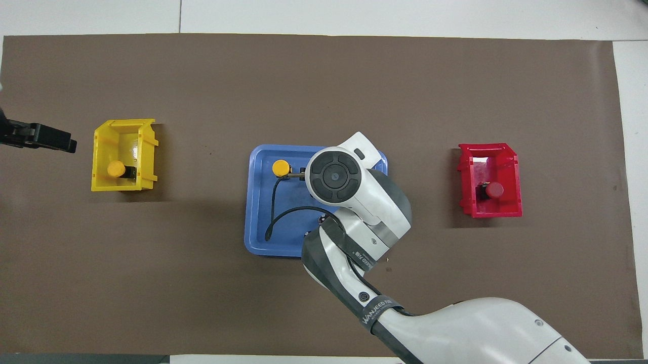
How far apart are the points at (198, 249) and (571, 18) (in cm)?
112.5
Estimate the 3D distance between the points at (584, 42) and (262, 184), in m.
0.899
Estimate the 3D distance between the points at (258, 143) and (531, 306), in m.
0.764
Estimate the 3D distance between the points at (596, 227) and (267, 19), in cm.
97.7
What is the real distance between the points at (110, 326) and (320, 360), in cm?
49.8
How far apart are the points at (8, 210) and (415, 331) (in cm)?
99.0
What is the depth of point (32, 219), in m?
0.846
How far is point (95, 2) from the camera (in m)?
0.917
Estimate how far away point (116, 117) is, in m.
0.876
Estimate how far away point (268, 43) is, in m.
0.892
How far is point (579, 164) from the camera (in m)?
0.860
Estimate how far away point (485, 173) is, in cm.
85.2
